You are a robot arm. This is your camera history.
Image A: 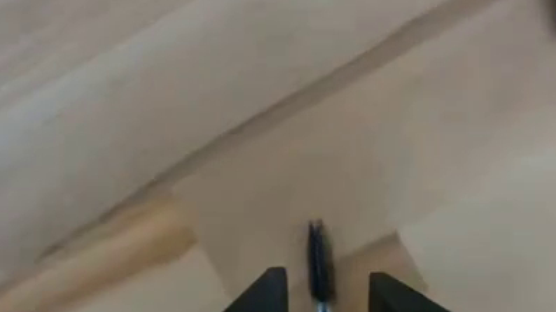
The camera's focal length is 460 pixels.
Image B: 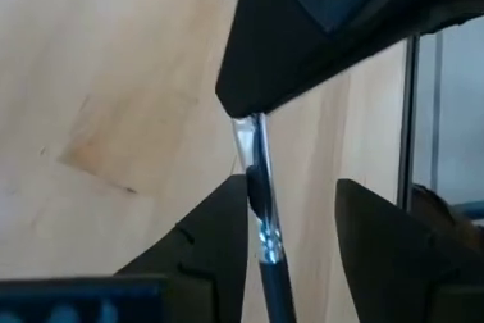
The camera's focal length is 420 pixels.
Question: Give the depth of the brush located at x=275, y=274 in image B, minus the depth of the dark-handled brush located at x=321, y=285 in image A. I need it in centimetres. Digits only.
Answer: -2.6

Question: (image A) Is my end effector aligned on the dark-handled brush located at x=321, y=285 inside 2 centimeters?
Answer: Yep

